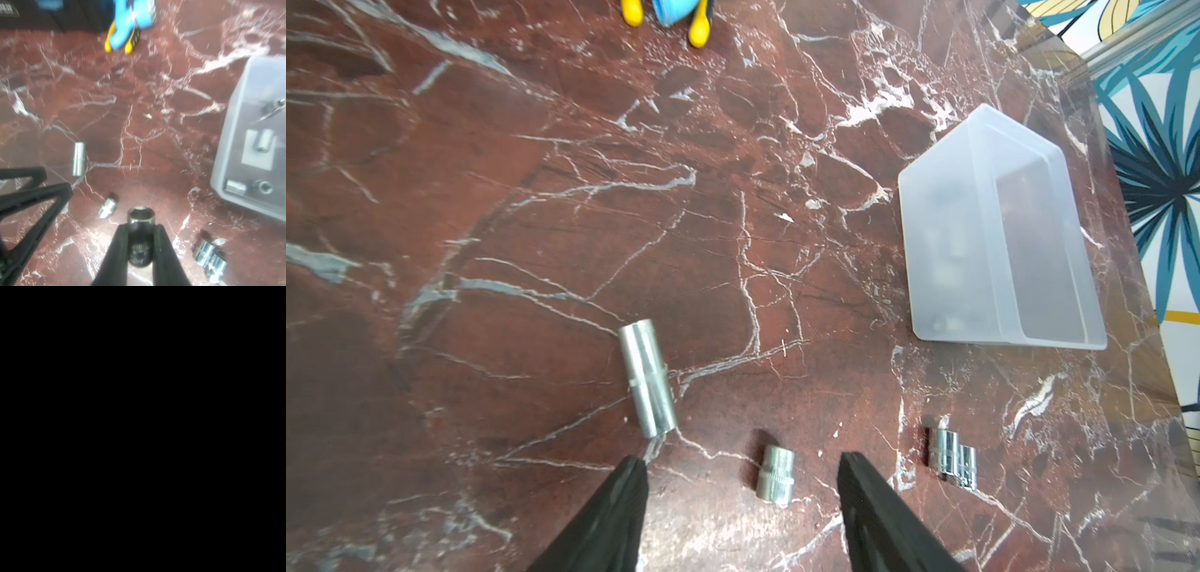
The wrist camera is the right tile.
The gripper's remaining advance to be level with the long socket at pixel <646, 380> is 0.047 metres.
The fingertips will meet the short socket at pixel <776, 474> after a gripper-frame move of 0.017 metres to the right, 0.063 metres down and 0.040 metres forward.
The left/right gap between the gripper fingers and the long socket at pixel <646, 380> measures 0.042 metres to the left.
